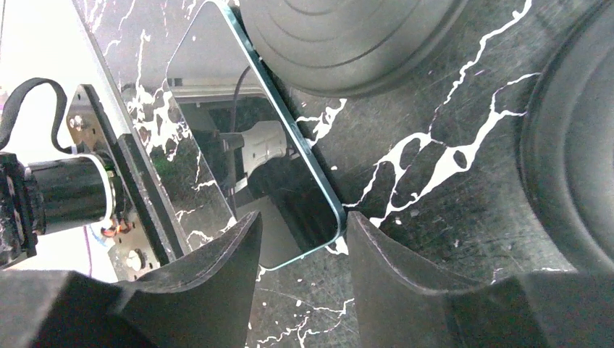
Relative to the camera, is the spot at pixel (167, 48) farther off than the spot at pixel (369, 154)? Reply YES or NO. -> YES
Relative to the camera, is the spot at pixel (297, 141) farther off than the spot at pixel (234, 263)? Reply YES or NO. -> YES
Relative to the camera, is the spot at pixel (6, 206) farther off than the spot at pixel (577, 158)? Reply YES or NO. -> YES
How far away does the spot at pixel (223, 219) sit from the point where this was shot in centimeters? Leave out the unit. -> 21.2
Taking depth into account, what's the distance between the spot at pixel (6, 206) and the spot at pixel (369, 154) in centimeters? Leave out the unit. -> 25.5
